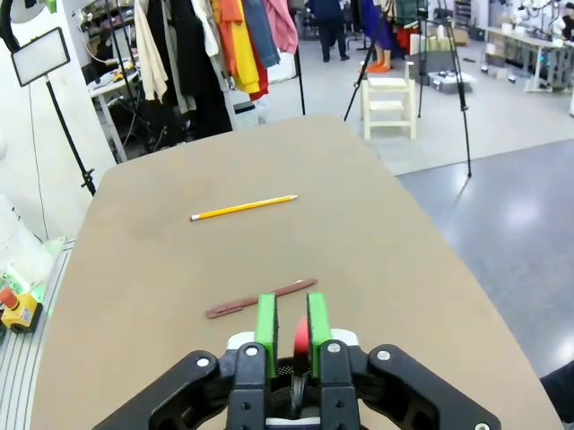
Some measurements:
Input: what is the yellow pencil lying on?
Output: a tan tabletop
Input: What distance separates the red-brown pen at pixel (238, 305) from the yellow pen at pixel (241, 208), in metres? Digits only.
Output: 0.19
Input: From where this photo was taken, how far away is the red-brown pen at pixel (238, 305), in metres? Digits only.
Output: 0.38
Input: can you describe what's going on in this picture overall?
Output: a black gripper with green-tipped fingers is over a mostly empty table that has a couple of writing tools on it. behind the table is a busy workspace with colorful clothes hanging up, tripods, a white step stool and some workbenches.
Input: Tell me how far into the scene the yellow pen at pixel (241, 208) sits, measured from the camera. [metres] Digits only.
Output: 0.53
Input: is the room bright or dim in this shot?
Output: it's bright, with light reflecting off the floor.
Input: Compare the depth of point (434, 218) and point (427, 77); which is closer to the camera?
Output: point (434, 218)
